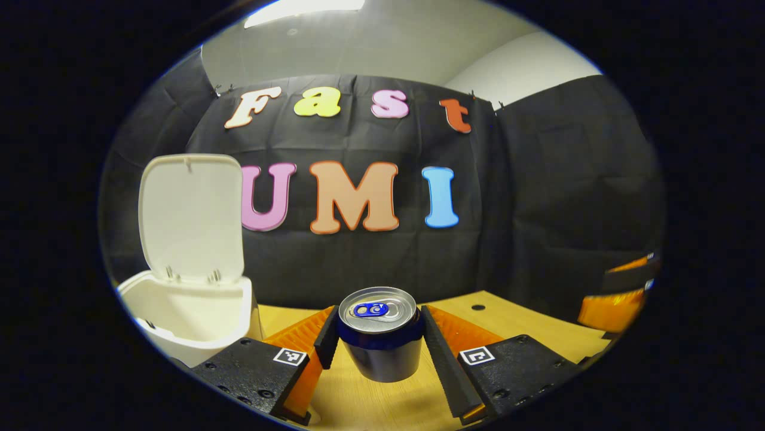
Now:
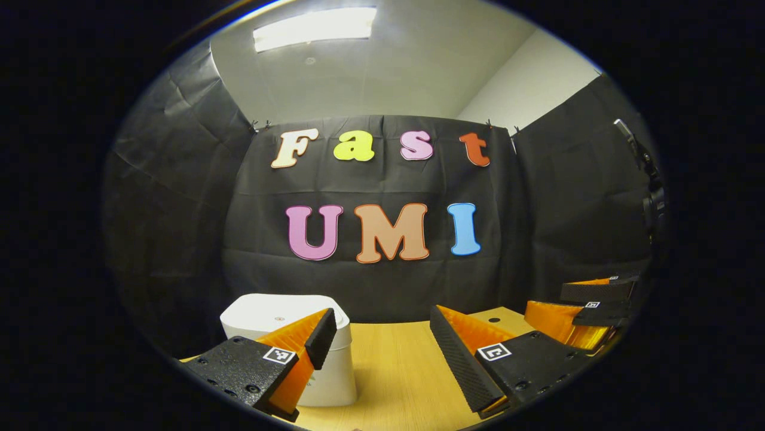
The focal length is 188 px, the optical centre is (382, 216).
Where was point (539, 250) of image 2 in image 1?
[524, 228]
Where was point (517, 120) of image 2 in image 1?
[503, 96]
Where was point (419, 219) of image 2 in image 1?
[388, 181]
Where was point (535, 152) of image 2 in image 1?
[521, 129]
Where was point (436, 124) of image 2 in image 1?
[414, 87]
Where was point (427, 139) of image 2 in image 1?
[402, 98]
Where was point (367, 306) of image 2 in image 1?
[323, 289]
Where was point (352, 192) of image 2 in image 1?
[310, 149]
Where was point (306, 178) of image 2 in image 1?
[259, 136]
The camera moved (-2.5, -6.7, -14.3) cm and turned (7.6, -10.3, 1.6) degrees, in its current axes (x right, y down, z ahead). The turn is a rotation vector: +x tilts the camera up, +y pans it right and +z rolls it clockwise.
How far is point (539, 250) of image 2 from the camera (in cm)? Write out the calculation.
Same point in image 1: (524, 228)
Lens distortion: too large to triangulate
Estimated depth ≈ 67.7 cm
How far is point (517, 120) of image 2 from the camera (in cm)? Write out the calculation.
Same point in image 1: (503, 96)
Lens distortion: too large to triangulate
Estimated depth ≈ 97.8 cm
